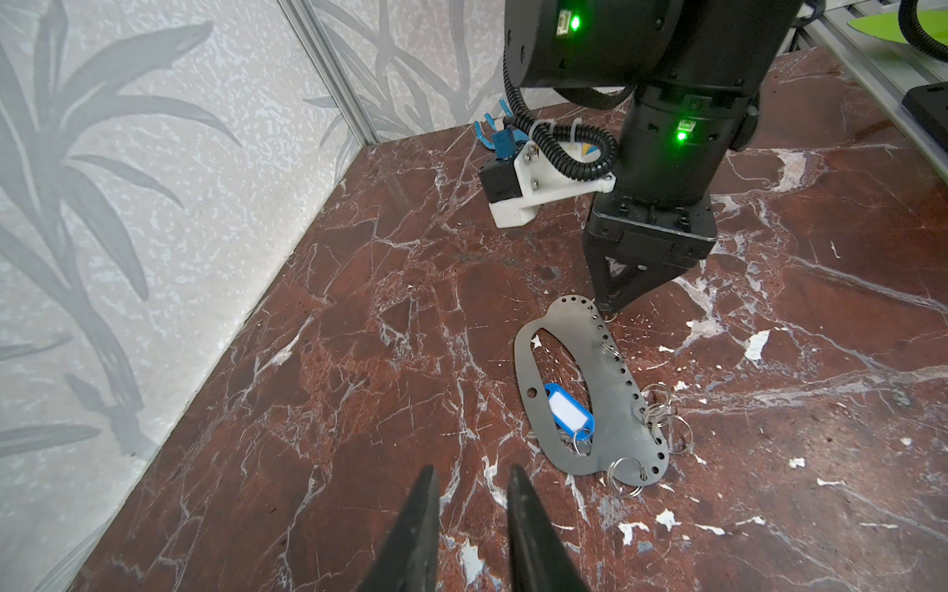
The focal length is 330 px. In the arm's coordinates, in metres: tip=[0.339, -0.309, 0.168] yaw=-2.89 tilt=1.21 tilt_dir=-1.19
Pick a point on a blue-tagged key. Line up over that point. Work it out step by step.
Blue-tagged key: at (571, 416)
Spot straight below the gripper: (555, 552)
Offset right in the image ≈ 0.026 m
Offset up in the image ≈ 0.076 m
Image right, in the arm's axes = (cos(yaw), sin(yaw)) = (cos(-2.89), sin(-2.89)) = (-0.969, -0.249)
Image up, in the arm's axes = (-sin(yaw), cos(yaw)) = (0.249, -0.969)
Move = offset right * image right + offset up * image up = 0.026 * (-0.969, -0.249) + 0.076 * (0.249, -0.969) = (-0.006, -0.080) m
Goal = tip + move = (0.339, -0.309) + (-0.006, -0.080) = (0.333, -0.389) m
Distance to move = sqrt((-0.006)^2 + (-0.080)^2) = 0.080 m
Lined up to begin with (within 0.02 m)? 0.080 >= 0.02, so no
